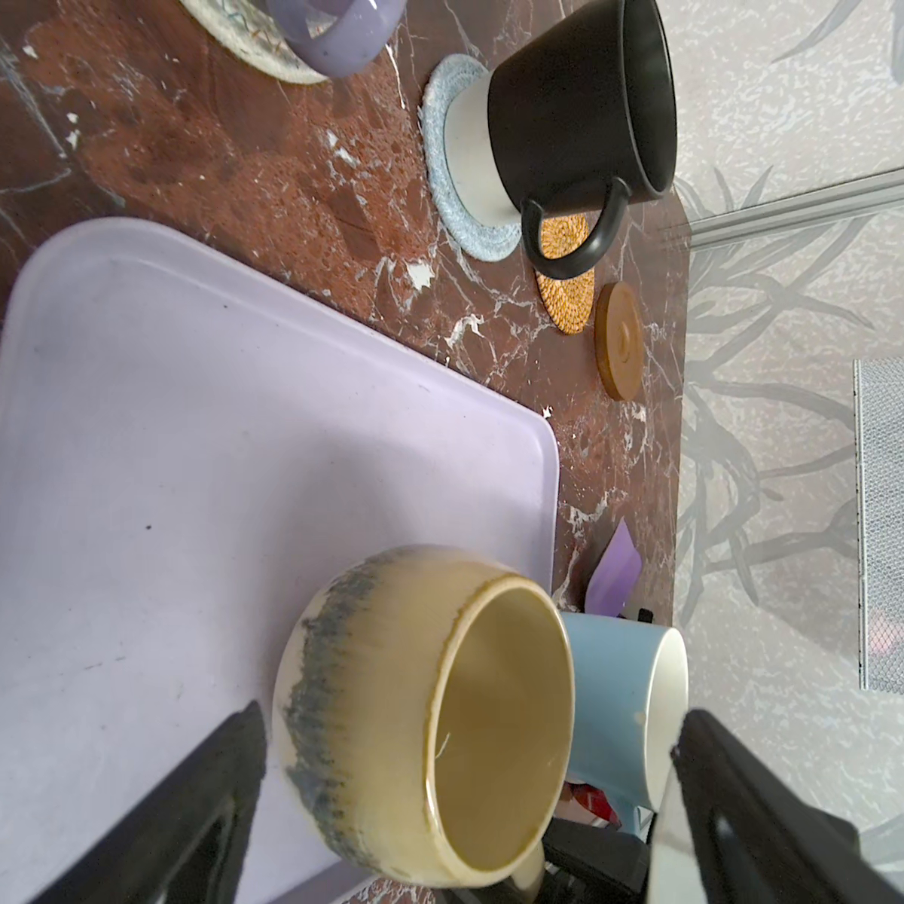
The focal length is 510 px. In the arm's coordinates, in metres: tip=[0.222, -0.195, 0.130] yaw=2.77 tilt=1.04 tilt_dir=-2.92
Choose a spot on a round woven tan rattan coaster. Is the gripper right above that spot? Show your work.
Round woven tan rattan coaster: at (564, 296)
Spot straight below the gripper: (157, 630)
Offset right in the picture ≈ 0.294 m
Offset up in the picture ≈ 0.177 m
Picture right, in the arm's axes = (cos(yaw), sin(yaw)) = (cos(2.77), sin(2.77)) = (-0.932, 0.363)
Picture up, in the arm's axes = (-sin(yaw), cos(yaw)) = (-0.363, -0.932)
Move = offset right × picture right + offset up × picture up = 0.294 × (-0.932, 0.363) + 0.177 × (-0.363, -0.932) = (-0.338, -0.058) m
Goal = tip + move = (0.222, -0.195) + (-0.338, -0.058) = (-0.116, -0.253) m
Distance to move = √((-0.338)² + (-0.058)²) = 0.343 m
Lined up (within 0.02 m)? 0.343 ≥ 0.02, so no
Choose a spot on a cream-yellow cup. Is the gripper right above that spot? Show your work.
Cream-yellow cup: at (423, 679)
Spot straight below the gripper: (157, 630)
Offset right in the picture ≈ 0.029 m
Offset up in the picture ≈ -0.005 m
Picture right, in the arm's axes = (cos(yaw), sin(yaw)) = (cos(2.77), sin(2.77)) = (-0.932, 0.363)
Picture up, in the arm's axes = (-sin(yaw), cos(yaw)) = (-0.363, -0.932)
Move = offset right × picture right + offset up × picture up = 0.029 × (-0.932, 0.363) + (-0.005) × (-0.363, -0.932) = (-0.025, 0.015) m
Goal = tip + move = (0.222, -0.195) + (-0.025, 0.015) = (0.197, -0.180) m
Distance to move = √((-0.025)² + 0.015²) = 0.029 m
Lined up (within 0.02 m)? 0.029 ≥ 0.02, so no
